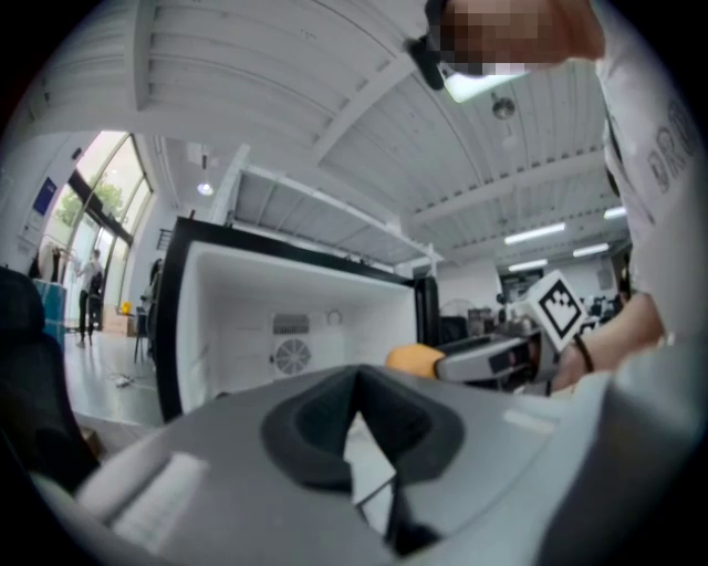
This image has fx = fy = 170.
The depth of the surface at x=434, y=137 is 1.29 metres.
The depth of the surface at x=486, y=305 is 3.90 metres.
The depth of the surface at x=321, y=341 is 0.41 metres.
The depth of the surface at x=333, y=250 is 1.66 metres.
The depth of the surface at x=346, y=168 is 1.77 metres.
